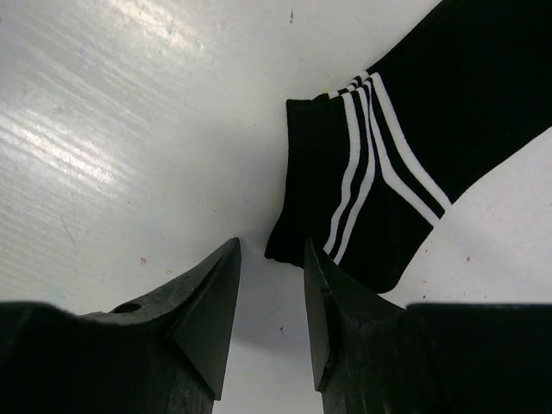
Which object lies further away from the lens, point (297, 43) or the black sock at (431, 129)? Use a full sentence. Between the black sock at (431, 129) and point (297, 43), the one that lies farther from the camera is the black sock at (431, 129).
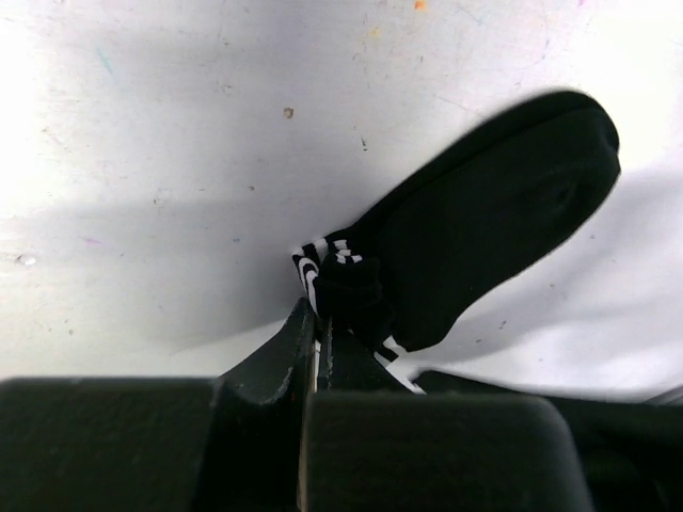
Which object lies further away from the lens, the black sock at (480, 235) or the white desk at (160, 128)? Use a full sentence. Between the white desk at (160, 128) and the black sock at (480, 235), the one that lies farther from the camera is the black sock.
